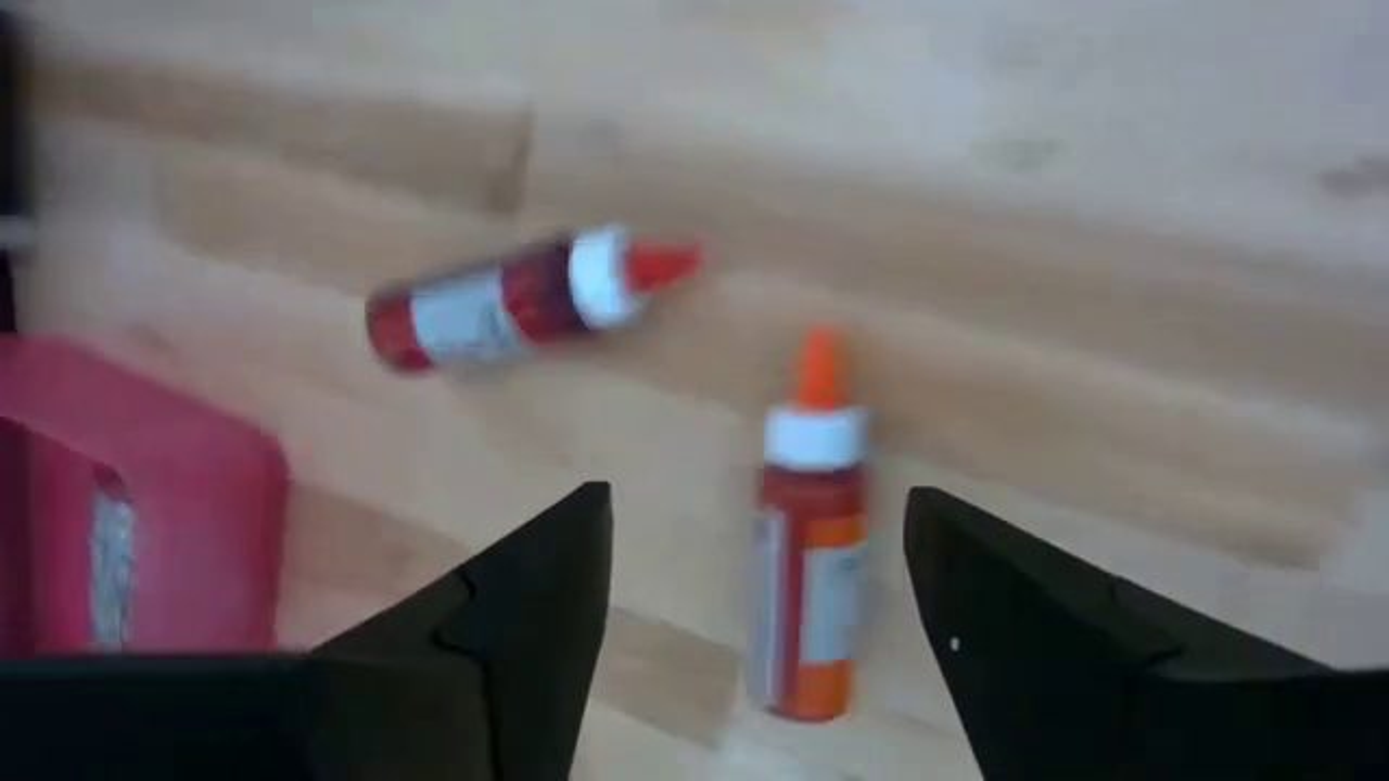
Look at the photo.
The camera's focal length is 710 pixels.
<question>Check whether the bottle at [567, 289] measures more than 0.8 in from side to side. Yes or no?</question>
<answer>Yes</answer>
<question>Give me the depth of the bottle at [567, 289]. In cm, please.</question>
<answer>21.7</answer>
